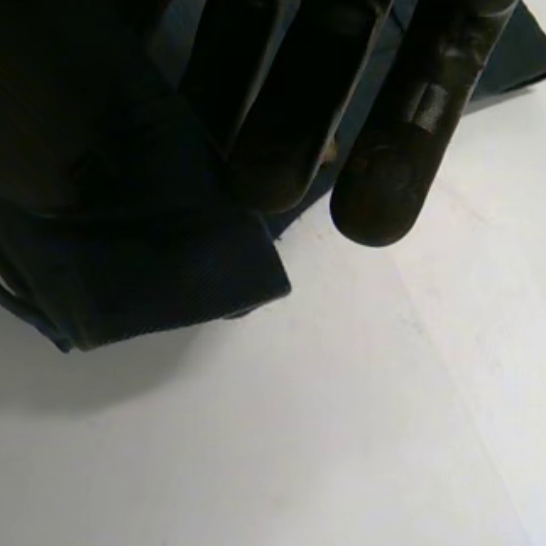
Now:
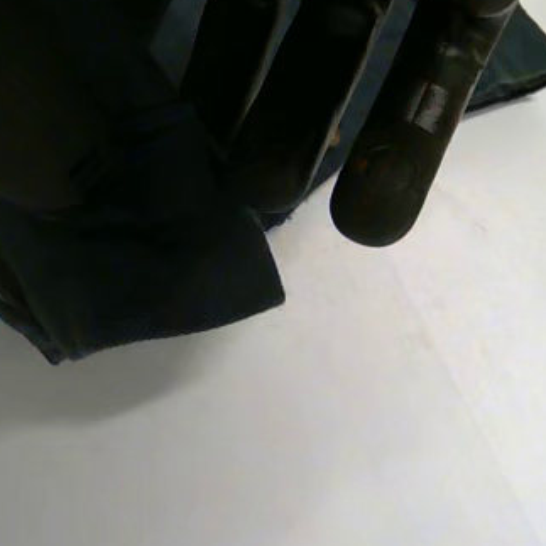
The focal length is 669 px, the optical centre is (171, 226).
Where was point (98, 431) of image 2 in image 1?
[97, 416]
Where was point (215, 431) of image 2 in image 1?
[211, 418]
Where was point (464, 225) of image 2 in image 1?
[462, 217]
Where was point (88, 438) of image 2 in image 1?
[87, 423]
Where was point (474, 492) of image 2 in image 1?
[464, 480]
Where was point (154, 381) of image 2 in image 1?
[152, 368]
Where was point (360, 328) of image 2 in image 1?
[356, 319]
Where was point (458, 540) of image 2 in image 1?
[447, 526]
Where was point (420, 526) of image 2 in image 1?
[409, 512]
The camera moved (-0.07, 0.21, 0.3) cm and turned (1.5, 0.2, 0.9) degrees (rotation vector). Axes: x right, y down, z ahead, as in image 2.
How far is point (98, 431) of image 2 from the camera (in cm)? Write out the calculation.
In image 1: (97, 416)
Lens distortion: small
With the camera's turn undone = (97, 416) rotated by (-1.5, -0.2, -0.9) degrees = (97, 436)
Shift in y = 436 - 431 = 5 px, too small to triangulate
Depth by eye ≈ 16.5 cm
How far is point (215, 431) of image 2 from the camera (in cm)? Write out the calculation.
In image 1: (211, 418)
Lens distortion: small
With the camera's turn undone = (211, 418) rotated by (-1.5, -0.2, -0.9) degrees = (212, 436)
Shift in y = 436 - 431 = 5 px, too small to triangulate
Depth by eye ≈ 18.2 cm
